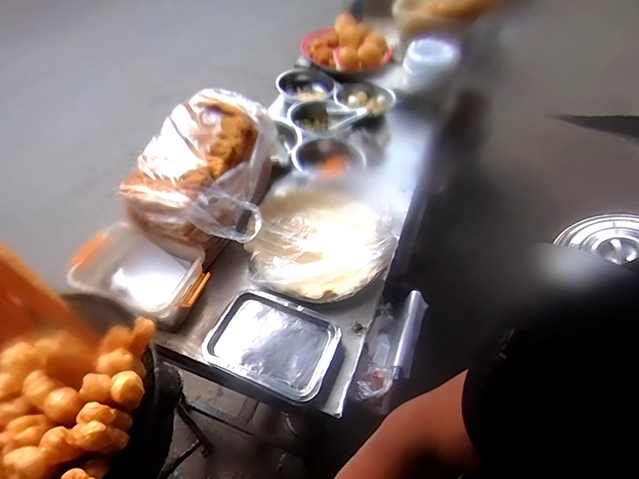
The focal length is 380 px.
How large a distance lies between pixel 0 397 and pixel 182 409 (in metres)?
0.90

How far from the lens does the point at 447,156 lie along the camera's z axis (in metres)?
1.30

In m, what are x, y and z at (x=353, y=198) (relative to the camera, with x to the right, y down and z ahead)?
(0.100, -0.120, 1.106)

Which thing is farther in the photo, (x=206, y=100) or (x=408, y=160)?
(x=408, y=160)

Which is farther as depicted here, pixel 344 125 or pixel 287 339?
pixel 344 125

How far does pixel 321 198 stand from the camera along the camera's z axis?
1.10 m

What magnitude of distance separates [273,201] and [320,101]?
1.960 ft

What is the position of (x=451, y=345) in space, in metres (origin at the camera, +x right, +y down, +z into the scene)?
(0.506, 0.406, 1.452)

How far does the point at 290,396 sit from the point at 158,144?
62.7 centimetres

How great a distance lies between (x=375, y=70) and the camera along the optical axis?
1605mm

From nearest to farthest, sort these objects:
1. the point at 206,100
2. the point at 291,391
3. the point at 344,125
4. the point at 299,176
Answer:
the point at 291,391 → the point at 206,100 → the point at 299,176 → the point at 344,125

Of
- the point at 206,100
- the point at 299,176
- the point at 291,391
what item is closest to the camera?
the point at 291,391

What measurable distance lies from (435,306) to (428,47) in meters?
0.95

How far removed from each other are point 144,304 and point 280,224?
0.40 meters

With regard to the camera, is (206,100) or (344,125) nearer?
(206,100)

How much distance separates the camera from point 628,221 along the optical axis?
1135mm

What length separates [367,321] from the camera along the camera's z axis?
95.9cm

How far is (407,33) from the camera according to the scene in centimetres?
183.0

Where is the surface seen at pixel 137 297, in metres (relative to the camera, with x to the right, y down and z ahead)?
(-0.382, 0.122, 0.798)

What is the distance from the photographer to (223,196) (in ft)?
2.77

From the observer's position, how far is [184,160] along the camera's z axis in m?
0.83

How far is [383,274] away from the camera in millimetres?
952

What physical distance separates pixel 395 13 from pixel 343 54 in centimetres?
44.5
